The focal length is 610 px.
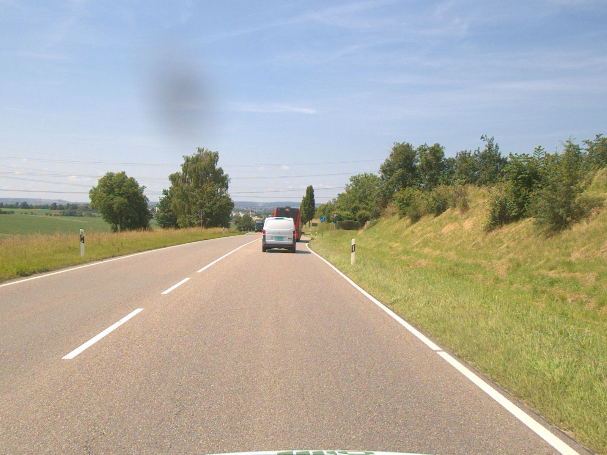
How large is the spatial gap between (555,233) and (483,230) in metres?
6.28

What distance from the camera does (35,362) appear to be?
21.4ft

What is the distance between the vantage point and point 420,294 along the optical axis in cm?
1197

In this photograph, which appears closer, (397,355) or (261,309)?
(397,355)

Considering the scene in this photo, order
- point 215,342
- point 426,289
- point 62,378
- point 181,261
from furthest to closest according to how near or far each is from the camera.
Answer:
point 181,261 > point 426,289 > point 215,342 > point 62,378

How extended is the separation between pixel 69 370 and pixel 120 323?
2850 millimetres

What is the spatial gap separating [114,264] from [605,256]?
14.8 m

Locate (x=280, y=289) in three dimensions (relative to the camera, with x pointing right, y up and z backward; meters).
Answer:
(-0.53, -1.38, -14.30)

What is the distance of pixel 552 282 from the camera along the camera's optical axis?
14896 millimetres

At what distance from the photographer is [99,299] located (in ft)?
38.4

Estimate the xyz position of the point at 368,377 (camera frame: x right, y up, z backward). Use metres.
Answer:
(0.65, -1.44, -6.17)

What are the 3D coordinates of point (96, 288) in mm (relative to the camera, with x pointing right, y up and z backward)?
(-4594, -1288, -13513)

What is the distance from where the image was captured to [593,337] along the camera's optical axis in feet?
24.4

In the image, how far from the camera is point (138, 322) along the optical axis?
9.14m

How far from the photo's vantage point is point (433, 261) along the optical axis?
25.0 metres

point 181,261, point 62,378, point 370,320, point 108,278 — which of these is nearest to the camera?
point 62,378

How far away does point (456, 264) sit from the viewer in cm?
2243

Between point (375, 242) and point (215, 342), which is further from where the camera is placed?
point (375, 242)

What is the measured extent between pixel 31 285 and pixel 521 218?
57.9 feet

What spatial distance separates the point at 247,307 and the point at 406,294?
10.4ft

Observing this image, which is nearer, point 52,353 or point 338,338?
point 52,353

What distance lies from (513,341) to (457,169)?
7102 centimetres

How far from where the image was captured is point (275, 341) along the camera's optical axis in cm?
800
